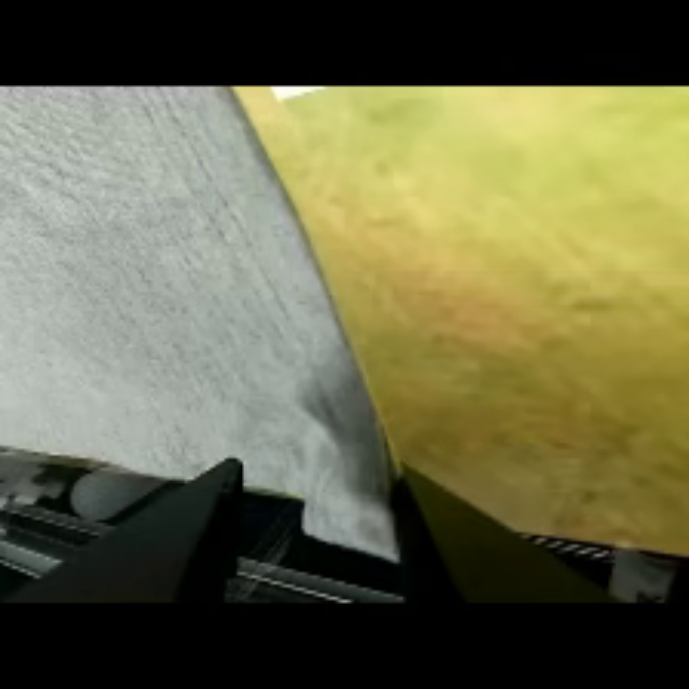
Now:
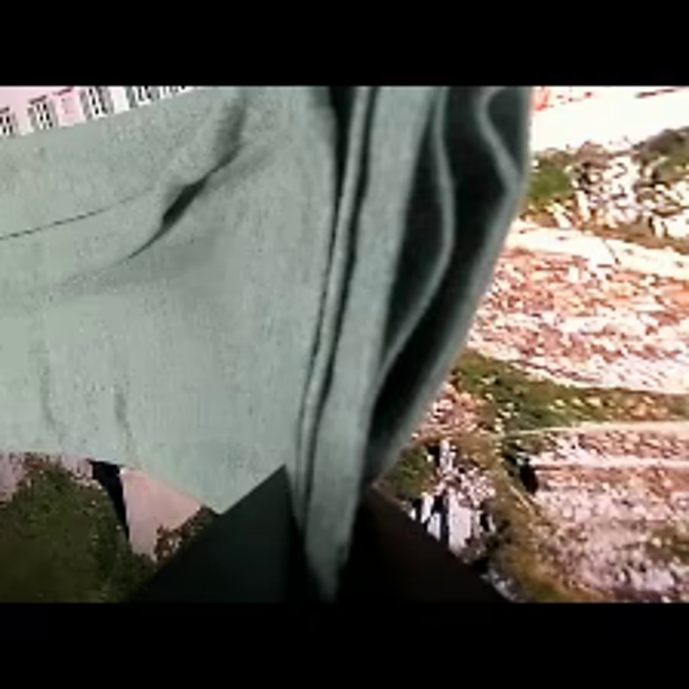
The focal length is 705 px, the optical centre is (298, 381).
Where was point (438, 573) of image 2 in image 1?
on the gripper
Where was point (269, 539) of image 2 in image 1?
on the gripper
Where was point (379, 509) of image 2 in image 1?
on the gripper
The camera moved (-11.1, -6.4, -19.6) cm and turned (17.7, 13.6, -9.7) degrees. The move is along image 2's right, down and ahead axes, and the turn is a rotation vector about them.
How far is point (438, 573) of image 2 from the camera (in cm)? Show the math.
In image 1: it moves with the camera, so can't triangulate
Depth ~ 10.7 cm
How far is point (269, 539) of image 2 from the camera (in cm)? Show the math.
In image 1: it moves with the camera, so can't triangulate
Depth ~ 12.0 cm
